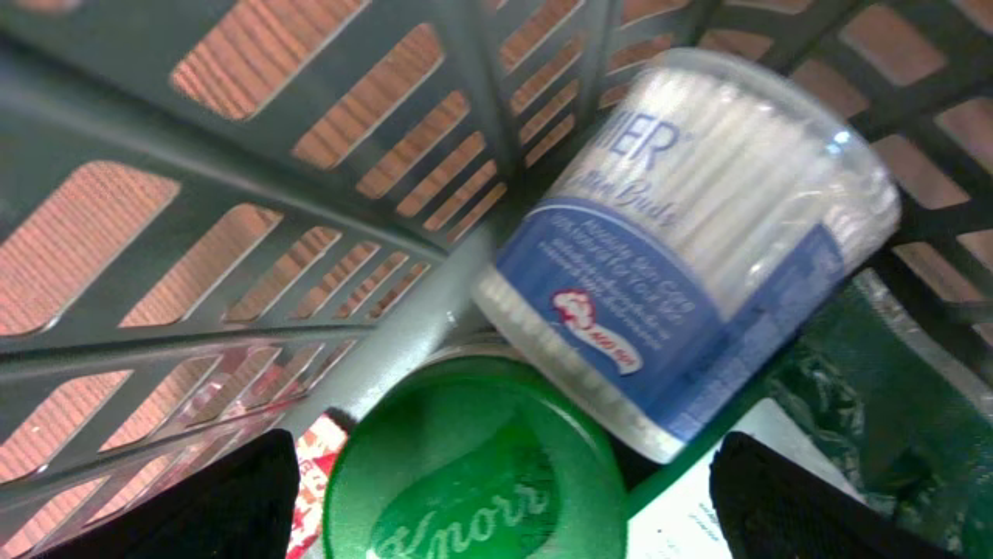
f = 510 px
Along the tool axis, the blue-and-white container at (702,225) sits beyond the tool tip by 3.5 cm.
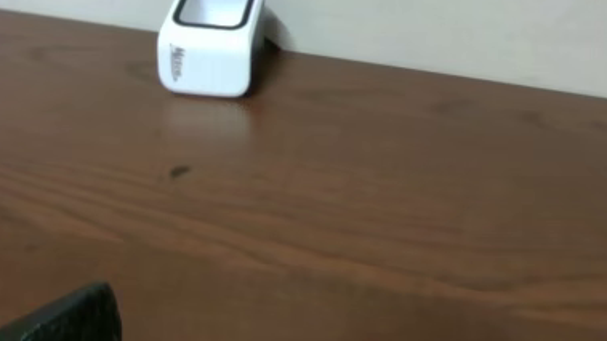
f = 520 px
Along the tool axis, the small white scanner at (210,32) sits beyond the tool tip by 40.7 cm.
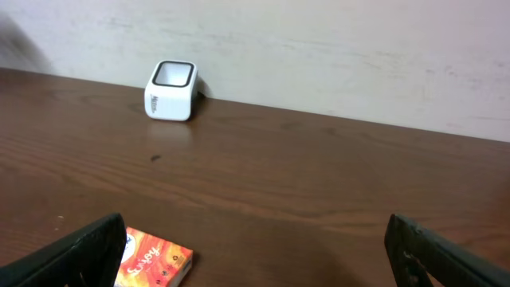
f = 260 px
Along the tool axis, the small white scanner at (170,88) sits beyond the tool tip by 40.8 cm.
